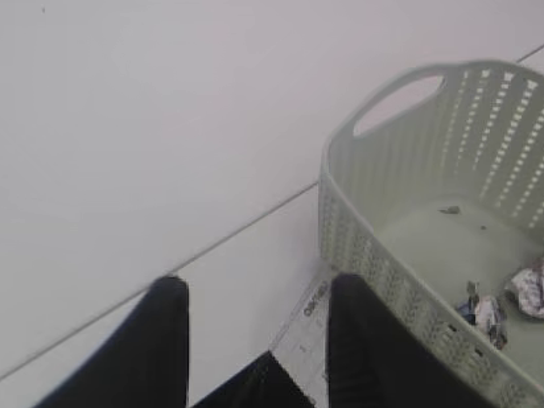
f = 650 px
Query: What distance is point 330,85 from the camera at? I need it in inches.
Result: around 18.2in
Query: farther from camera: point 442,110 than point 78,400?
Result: yes
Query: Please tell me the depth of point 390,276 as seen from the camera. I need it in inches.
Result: around 10.3in
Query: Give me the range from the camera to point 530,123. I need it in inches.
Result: around 14.0in
